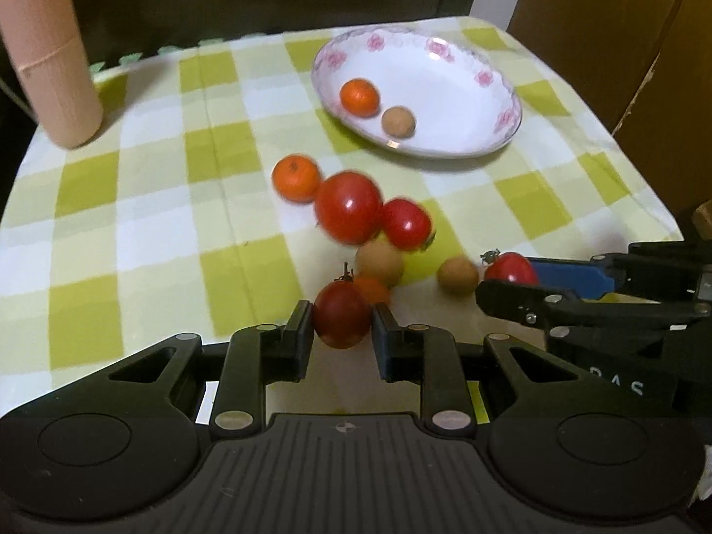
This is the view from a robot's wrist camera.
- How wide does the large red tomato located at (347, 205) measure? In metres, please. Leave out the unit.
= 0.04
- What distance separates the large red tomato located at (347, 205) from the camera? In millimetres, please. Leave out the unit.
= 208
